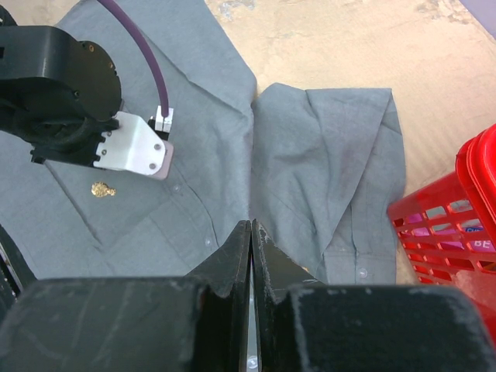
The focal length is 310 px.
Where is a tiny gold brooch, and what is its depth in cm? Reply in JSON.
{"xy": [101, 189], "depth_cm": 41.6}
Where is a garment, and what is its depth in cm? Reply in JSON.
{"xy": [311, 143], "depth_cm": 37.8}
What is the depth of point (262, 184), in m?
0.40
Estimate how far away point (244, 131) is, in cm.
35.1
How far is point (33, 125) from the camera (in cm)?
22.3
